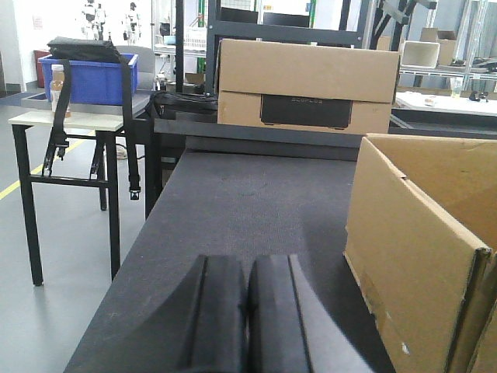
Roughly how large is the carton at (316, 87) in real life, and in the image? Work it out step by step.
Physical size ≈ 46.9 cm
Edge pixels: (219, 80), (394, 94)
Size in pixels = √((394 − 219)² + (94 − 80)²) = 176 px
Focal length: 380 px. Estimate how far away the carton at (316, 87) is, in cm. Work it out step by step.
Depth = focal length × physical size / size in pixels = 380 × 46.9 / 176 = 101.3 cm
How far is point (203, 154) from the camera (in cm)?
107.2
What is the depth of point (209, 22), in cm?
163.7
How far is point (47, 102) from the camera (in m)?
1.590
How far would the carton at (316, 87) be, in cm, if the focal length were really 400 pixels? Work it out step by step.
Depth = focal length × physical size / size in pixels = 400 × 46.9 / 176 = 106.6 cm
